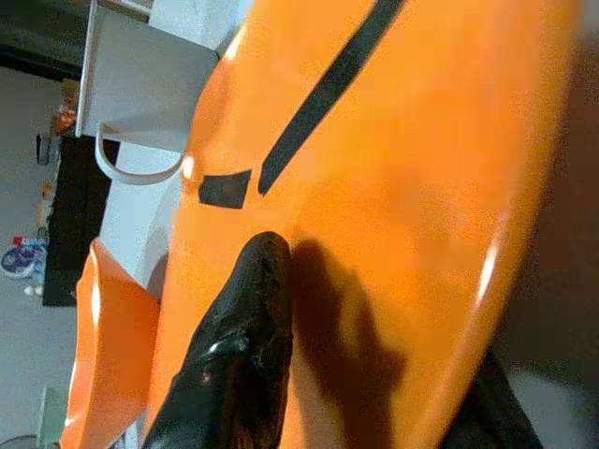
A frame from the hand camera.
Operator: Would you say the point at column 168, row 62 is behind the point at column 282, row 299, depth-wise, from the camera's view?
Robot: Yes
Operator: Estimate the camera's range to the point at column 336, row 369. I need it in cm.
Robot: 7.9 cm
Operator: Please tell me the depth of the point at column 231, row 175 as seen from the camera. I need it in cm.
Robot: 16.5 cm
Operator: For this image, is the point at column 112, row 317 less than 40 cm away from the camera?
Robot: Yes
